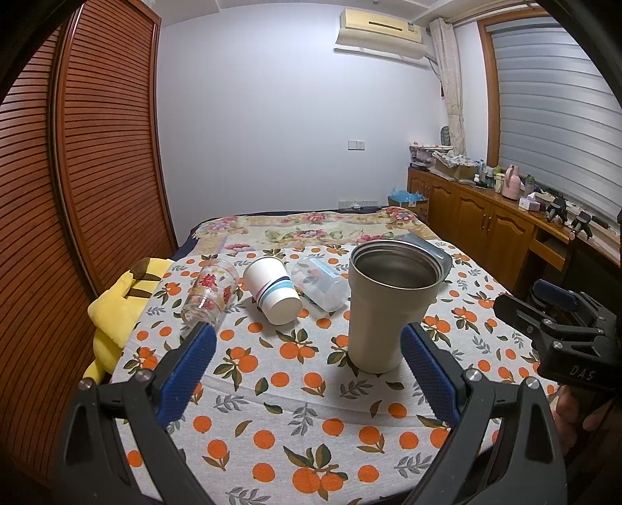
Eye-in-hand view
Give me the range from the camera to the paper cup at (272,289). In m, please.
I'd estimate 0.310 m.

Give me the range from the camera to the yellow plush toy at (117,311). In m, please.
I'd estimate 0.412 m.

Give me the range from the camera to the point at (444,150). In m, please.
I'd estimate 1.855 m.

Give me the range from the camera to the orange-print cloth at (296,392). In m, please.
I'd estimate 0.229 m.

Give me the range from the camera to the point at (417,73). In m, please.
I'd estimate 1.746 m.

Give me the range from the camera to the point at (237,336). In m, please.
I'd estimate 0.302 m.

